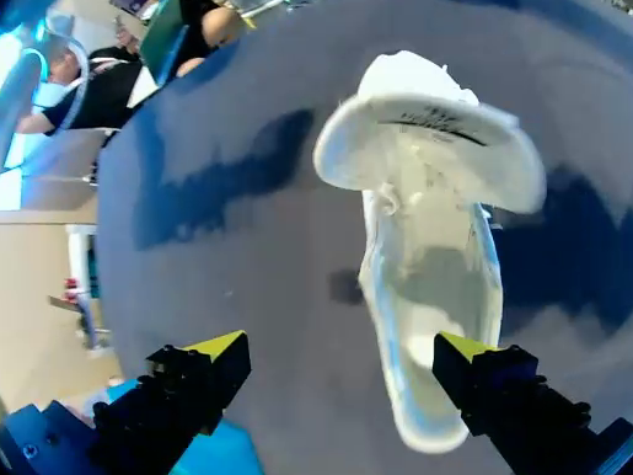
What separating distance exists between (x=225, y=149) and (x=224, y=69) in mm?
148

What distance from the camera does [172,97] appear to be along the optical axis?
395mm

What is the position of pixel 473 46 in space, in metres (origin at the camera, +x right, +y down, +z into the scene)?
(0.156, -0.200, 0.177)

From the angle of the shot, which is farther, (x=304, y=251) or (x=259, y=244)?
(x=259, y=244)

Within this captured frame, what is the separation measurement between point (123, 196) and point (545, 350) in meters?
0.780

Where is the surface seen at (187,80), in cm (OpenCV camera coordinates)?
(-24.8, -28.7, 37.6)

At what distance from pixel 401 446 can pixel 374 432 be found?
3.8cm

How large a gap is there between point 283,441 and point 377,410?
172 millimetres

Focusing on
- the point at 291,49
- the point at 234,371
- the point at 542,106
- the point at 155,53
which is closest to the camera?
the point at 234,371

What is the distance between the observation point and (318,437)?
0.869ft

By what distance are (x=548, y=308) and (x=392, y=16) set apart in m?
0.352

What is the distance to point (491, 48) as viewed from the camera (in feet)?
0.552

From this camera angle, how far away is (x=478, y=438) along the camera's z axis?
6.90 inches

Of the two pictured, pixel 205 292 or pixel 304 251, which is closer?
pixel 304 251

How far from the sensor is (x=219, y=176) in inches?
12.64

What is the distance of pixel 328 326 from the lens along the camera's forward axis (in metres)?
0.254

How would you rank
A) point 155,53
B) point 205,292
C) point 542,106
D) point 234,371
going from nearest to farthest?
point 234,371
point 542,106
point 205,292
point 155,53

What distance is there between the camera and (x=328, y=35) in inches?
9.81

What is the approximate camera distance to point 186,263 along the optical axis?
360 millimetres

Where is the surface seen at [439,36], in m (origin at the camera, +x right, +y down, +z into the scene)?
(0.124, -0.217, 0.192)

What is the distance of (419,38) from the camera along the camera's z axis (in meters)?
0.202

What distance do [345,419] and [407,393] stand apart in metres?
0.168
